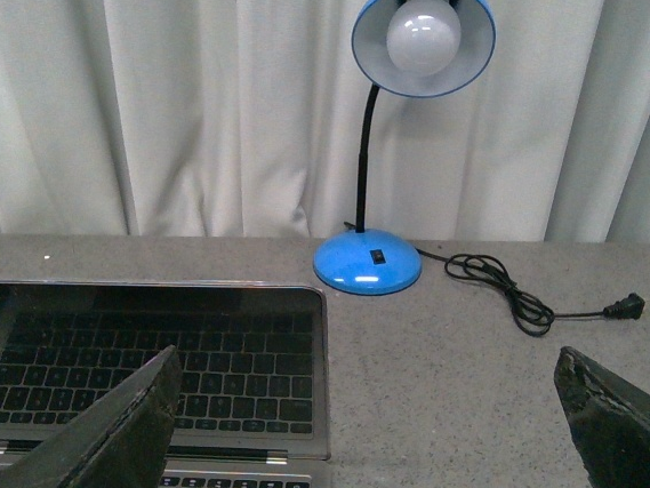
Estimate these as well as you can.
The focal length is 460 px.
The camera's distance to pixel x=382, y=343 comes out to 472 mm.
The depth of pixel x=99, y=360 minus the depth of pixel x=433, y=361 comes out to -183 mm.
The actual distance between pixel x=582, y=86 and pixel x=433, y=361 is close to 415 mm.
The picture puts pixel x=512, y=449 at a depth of 360 mm.
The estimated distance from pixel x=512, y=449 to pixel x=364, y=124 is 376 mm.
